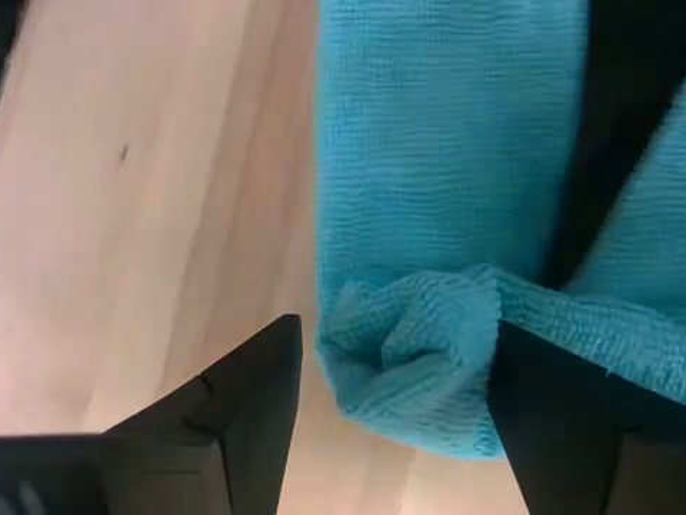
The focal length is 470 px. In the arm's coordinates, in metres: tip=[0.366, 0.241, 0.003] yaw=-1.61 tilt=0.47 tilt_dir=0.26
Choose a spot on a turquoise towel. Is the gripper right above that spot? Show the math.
Turquoise towel: pixel (683, 308)
Going straight down, the gripper lands at: (403, 338)
Error right in the image ≈ 0.065 m
Error up in the image ≈ 0.008 m
Image right, in the arm's axes = (cos(yaw), sin(yaw)) = (cos(-1.61), sin(-1.61)) = (-0.039, -0.999)
Image up, in the arm's axes = (-sin(yaw), cos(yaw)) = (0.999, -0.039)
Move = error right · image right + error up · image up = 0.065 · (-0.039, -0.999) + 0.008 · (0.999, -0.039) = (0.005, -0.065) m
Target = tip + move = (0.366, 0.241) + (0.005, -0.065) = (0.371, 0.176) m
Distance to move = √(0.005² + (-0.065)²) = 0.065 m
Lined up (within 0.02 m)? 0.065 ≥ 0.02, so no
